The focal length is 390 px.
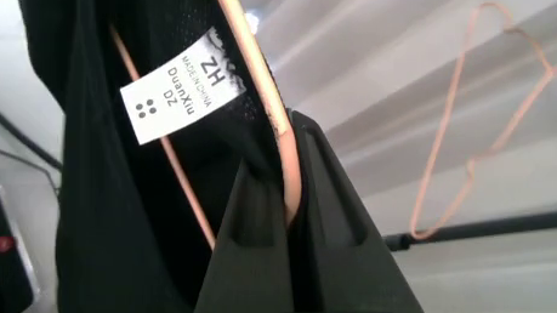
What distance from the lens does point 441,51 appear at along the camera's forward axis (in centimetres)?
99.0

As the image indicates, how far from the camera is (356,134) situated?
4.175 feet

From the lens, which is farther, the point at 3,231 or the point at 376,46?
the point at 376,46

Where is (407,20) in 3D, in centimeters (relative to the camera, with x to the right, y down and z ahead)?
(33.5, -35.9, 103.5)

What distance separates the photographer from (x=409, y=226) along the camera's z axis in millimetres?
1176

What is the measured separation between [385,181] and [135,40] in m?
1.135

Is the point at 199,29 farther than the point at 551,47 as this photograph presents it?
No

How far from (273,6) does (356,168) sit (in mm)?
649

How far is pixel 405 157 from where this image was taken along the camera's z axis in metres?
1.156

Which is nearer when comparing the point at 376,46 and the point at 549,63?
the point at 549,63

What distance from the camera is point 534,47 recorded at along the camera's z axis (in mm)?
833

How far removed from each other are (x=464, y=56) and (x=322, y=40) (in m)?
0.460

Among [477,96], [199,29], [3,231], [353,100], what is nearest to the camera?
[199,29]

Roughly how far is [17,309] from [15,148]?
43.2cm

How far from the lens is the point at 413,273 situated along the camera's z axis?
1.222m

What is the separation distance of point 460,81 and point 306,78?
52.7cm

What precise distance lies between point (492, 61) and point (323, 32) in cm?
52.4

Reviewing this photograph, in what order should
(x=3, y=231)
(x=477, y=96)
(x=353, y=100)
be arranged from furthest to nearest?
1. (x=353, y=100)
2. (x=477, y=96)
3. (x=3, y=231)

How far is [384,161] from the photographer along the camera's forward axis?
1.216 meters

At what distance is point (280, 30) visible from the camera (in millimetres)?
1399

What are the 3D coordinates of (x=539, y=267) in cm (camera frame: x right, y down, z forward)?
(58.9, 25.0, 94.4)

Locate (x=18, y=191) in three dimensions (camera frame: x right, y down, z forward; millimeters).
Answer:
(-555, 74, 797)

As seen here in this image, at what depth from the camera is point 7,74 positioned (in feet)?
3.295
